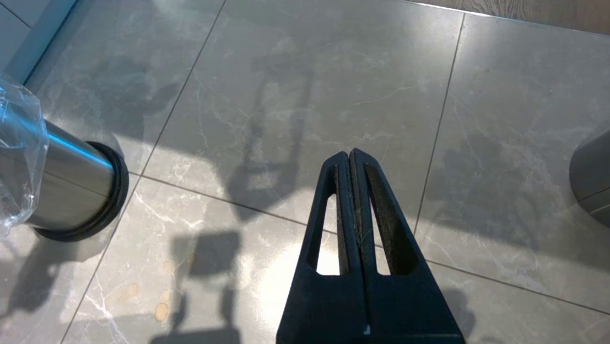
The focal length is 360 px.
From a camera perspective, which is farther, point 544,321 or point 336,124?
point 336,124

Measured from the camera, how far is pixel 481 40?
0.788m

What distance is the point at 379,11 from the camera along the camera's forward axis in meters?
0.851

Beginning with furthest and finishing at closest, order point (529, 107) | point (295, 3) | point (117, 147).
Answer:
point (295, 3), point (117, 147), point (529, 107)

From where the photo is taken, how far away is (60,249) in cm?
75.8

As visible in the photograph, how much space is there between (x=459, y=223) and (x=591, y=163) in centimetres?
25.9

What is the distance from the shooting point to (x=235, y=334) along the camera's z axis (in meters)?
0.660

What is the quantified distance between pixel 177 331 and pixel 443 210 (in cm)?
56.1

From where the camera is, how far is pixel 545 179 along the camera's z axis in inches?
26.25

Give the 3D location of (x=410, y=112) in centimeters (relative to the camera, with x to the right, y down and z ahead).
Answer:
(22.9, -12.8, 75.4)

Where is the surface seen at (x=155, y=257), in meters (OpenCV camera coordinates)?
(-0.302, 0.173, 0.728)

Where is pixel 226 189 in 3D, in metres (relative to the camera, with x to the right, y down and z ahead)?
(-0.164, 0.037, 0.754)

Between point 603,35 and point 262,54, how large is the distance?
775 millimetres

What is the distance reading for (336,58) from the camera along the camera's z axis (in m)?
0.824

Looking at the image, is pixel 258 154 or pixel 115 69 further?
pixel 115 69

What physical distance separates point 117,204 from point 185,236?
0.550ft

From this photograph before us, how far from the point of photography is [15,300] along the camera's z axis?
73.5 cm

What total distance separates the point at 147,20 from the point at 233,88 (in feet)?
1.055

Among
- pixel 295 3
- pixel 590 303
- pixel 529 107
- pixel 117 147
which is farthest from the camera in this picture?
pixel 295 3

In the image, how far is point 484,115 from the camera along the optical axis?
0.727 meters

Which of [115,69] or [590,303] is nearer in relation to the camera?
[590,303]

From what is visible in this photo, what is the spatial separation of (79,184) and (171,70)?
0.342m

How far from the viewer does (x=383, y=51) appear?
32.00 inches
